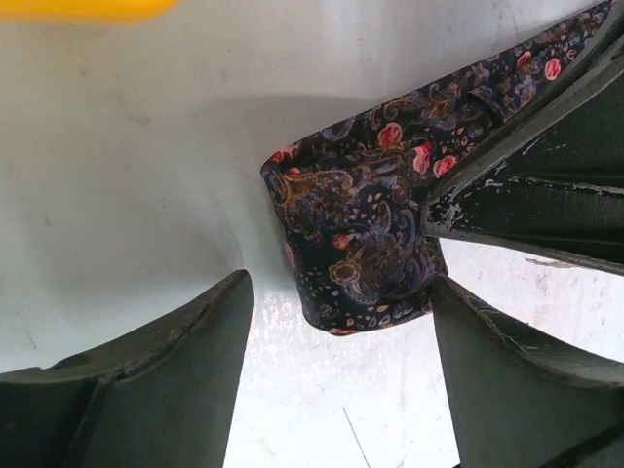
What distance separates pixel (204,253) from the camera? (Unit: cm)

I'd say 15.0 cm.

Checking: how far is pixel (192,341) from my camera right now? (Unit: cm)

9.7 cm from the camera.

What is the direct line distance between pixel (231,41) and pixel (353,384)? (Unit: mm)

About 152 mm, straight-line.

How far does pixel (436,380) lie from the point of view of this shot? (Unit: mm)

Maybe 222 mm.

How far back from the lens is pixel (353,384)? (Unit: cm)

Estimated at 19.5 cm.

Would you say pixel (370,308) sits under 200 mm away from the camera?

yes

